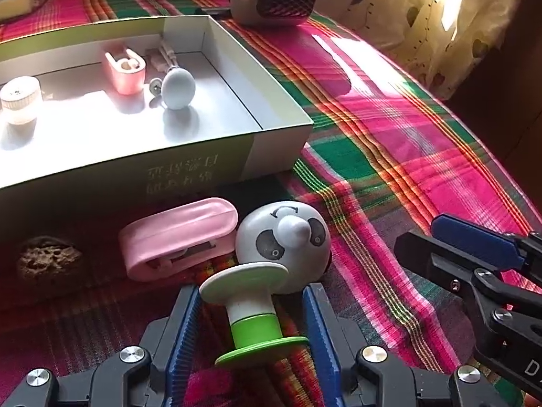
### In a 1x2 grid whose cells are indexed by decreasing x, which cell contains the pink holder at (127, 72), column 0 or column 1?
Column 1

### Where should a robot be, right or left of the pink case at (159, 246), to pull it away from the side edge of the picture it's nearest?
Right

